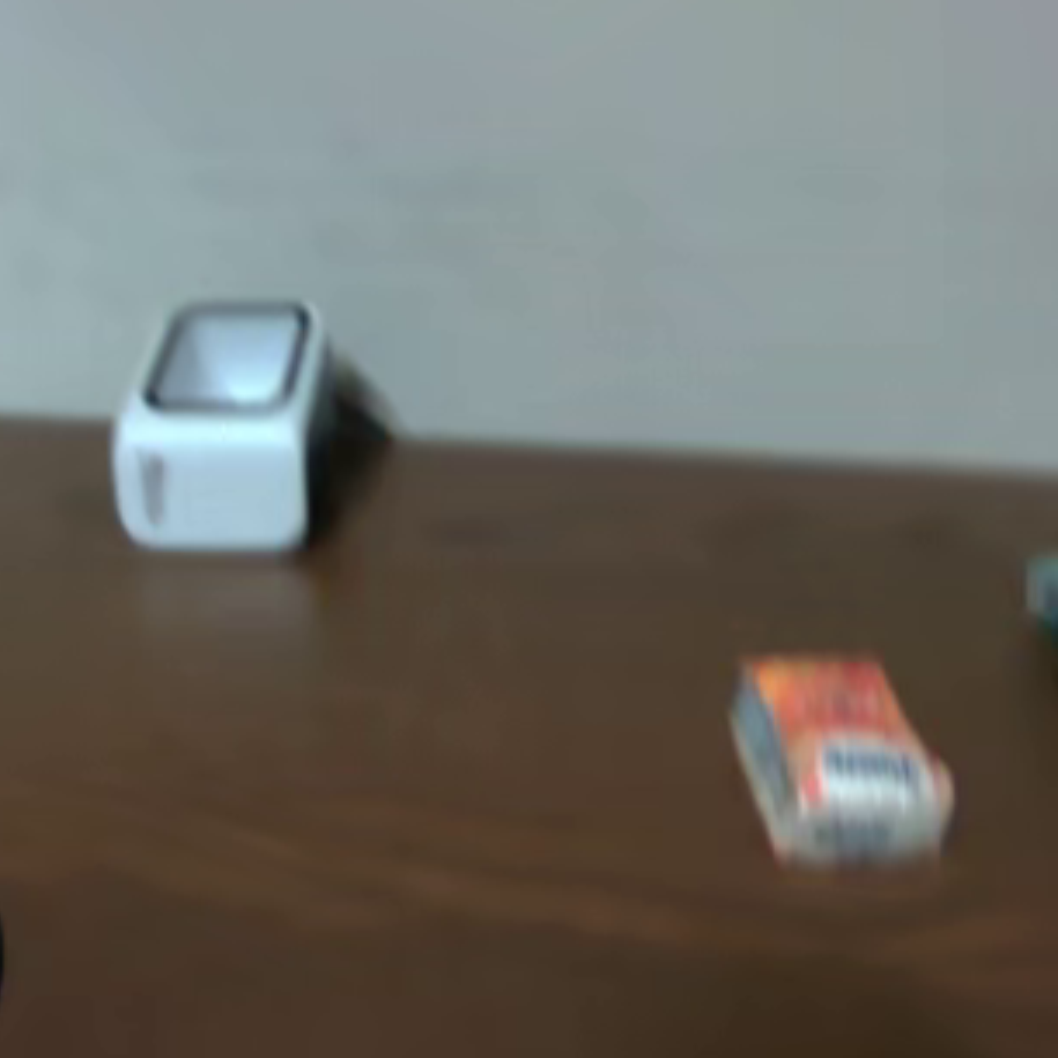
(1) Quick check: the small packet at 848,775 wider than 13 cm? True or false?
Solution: false
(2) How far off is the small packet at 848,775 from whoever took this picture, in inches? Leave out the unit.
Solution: 14
